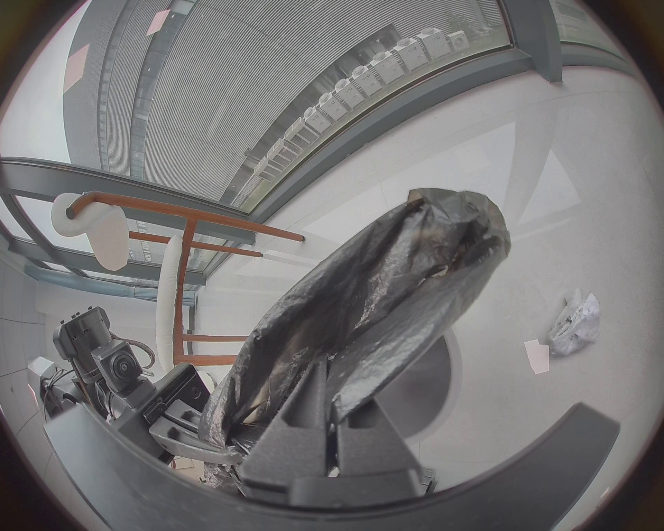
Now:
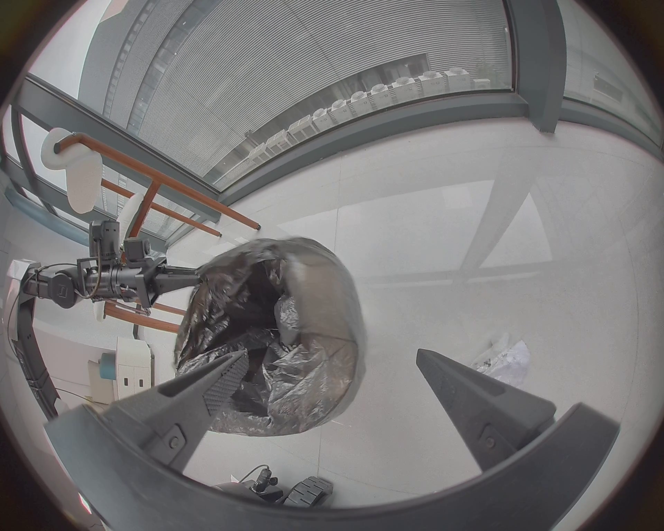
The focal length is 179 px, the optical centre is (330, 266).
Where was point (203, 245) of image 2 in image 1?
[244, 269]
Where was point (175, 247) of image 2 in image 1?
[214, 276]
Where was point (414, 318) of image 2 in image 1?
[494, 293]
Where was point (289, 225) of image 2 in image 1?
[337, 229]
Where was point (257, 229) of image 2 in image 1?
[302, 241]
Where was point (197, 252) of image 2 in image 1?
[240, 277]
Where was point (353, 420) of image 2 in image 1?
[451, 405]
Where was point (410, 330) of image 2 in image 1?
[492, 306]
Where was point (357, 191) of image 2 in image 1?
[400, 179]
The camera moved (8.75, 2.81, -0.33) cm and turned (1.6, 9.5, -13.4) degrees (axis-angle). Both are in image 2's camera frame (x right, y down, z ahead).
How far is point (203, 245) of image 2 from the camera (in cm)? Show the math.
In image 1: (244, 269)
Lens distortion: too large to triangulate
Depth by eye: about 93.2 cm
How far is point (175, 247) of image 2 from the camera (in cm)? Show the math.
In image 1: (214, 276)
Lens distortion: too large to triangulate
Depth by eye: about 132.7 cm
